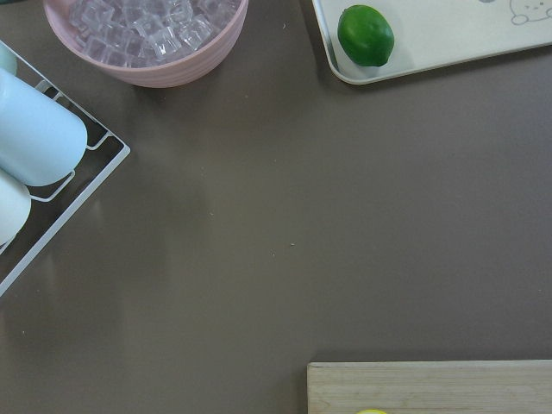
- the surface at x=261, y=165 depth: 42.5 centimeters
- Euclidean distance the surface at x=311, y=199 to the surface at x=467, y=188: 16.0 centimeters
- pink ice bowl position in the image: x=147, y=40
